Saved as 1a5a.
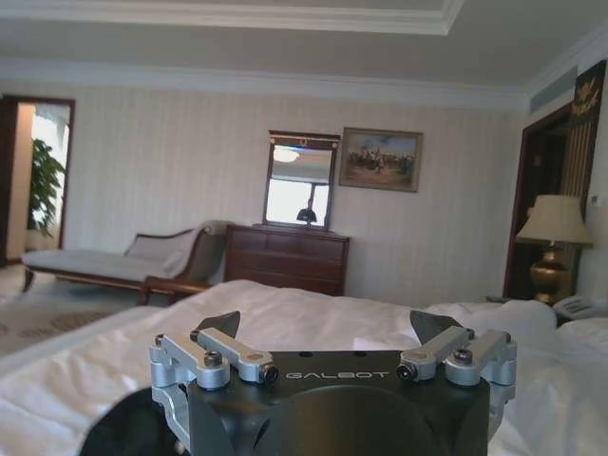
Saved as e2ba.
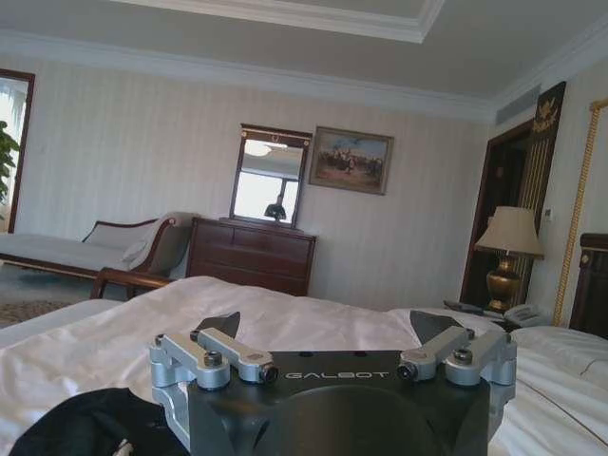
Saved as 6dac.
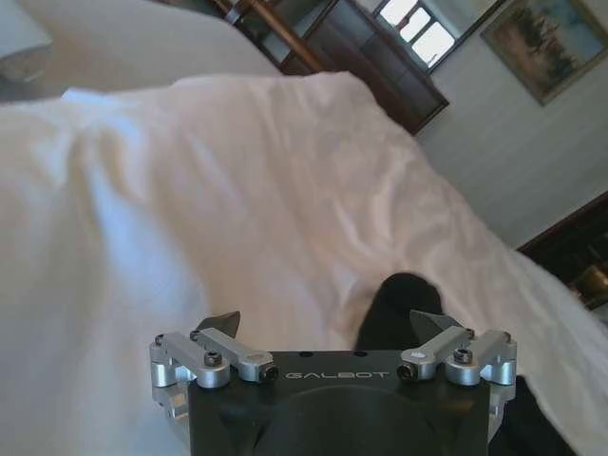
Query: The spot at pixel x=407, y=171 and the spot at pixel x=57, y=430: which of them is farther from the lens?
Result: The spot at pixel x=407, y=171 is further away.
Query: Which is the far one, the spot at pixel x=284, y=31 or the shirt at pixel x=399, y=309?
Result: The spot at pixel x=284, y=31 sits farther back.
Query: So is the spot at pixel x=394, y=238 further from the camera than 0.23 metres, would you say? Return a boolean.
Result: True
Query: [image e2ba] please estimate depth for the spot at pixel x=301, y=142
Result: It's about 3.68 metres away.
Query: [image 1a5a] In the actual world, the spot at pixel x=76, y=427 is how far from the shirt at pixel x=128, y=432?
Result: About 0.11 metres, straight-line.
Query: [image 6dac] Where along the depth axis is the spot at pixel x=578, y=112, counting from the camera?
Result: Estimated at 2.94 metres.
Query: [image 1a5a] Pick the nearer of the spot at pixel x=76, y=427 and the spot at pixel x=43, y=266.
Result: I'd say the spot at pixel x=76, y=427.
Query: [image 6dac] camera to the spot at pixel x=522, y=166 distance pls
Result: 3.18 metres from the camera.
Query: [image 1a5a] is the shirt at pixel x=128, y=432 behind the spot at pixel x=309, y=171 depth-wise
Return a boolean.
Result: False
